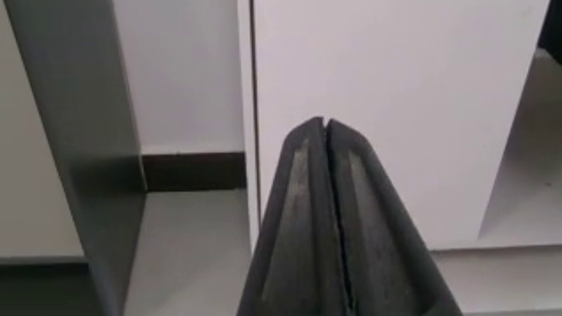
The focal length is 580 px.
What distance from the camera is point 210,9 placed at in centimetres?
65.1

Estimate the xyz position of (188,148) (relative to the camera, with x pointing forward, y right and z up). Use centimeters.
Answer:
(76.6, -12.1, 1.3)

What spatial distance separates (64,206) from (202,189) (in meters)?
0.30

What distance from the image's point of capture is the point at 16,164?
480mm

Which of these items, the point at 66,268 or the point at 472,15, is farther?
the point at 66,268

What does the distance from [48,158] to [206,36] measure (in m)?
0.26

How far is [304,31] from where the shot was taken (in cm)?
41.6

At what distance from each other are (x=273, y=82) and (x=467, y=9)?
14.9 centimetres

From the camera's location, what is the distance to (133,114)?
2.396 ft

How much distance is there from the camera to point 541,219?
58.5 cm

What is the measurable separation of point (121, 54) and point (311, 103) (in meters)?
0.32

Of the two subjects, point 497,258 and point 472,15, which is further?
point 497,258

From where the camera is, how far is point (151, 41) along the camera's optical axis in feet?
2.21

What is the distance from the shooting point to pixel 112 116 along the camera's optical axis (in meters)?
0.64

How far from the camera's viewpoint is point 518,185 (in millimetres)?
621

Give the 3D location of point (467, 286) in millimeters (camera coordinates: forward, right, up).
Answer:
(634, 206, -141)

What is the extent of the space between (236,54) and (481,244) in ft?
1.13

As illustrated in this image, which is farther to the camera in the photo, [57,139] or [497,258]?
[497,258]

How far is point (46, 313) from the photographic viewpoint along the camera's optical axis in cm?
62.3

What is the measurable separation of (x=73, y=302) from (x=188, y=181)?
234 millimetres

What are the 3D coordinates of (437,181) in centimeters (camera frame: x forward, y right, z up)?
(51.1, 13.9, -2.1)
